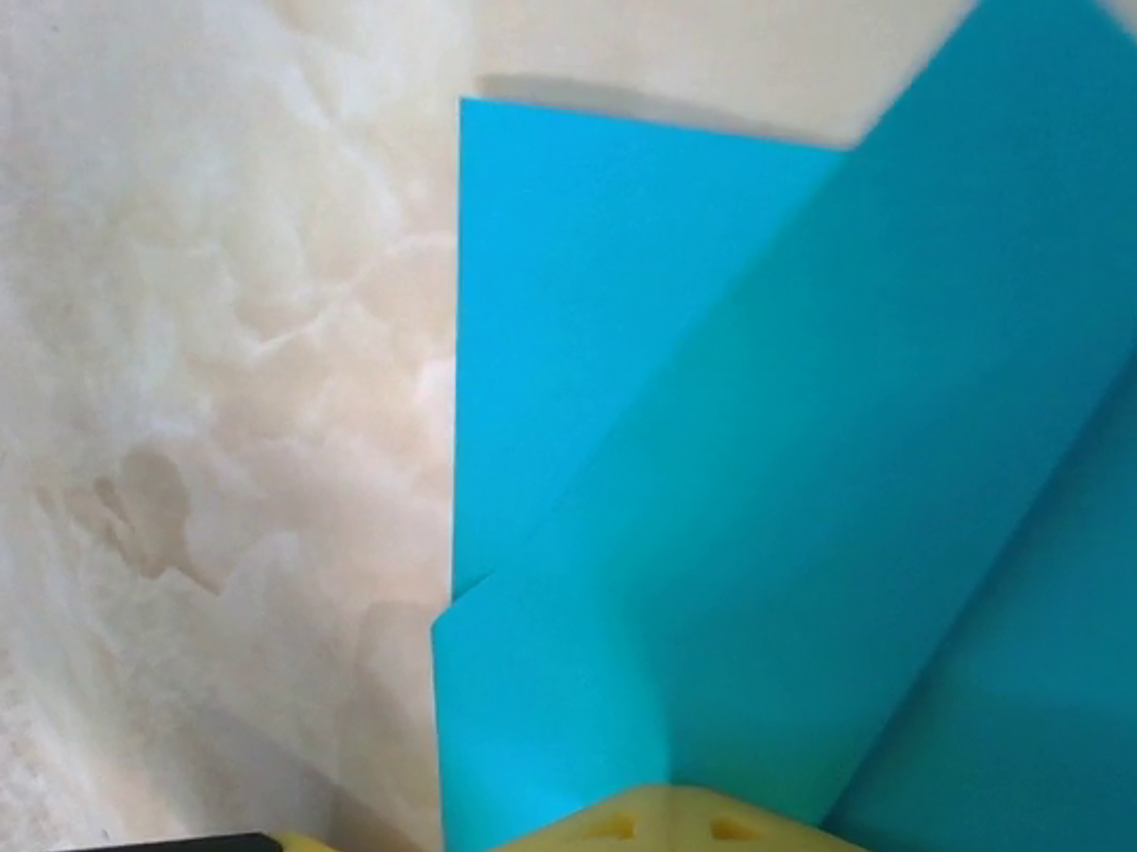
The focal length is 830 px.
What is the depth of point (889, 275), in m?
0.06
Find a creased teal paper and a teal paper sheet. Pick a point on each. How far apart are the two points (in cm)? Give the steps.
Creased teal paper: at (739, 589), depth: about 7.8 cm
Teal paper sheet: at (1119, 758), depth: about 6.3 cm
Gap in the image plane: about 3.0 cm
Depth gap = 7.8 - 6.3 = 1.5 cm
Total distance = sqrt(gap in the image plane^2 + depth gap^2) = sqrt(3.0^2 + 1.5^2) = 3.4 cm
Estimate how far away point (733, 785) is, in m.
0.08
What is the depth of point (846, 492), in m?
0.07
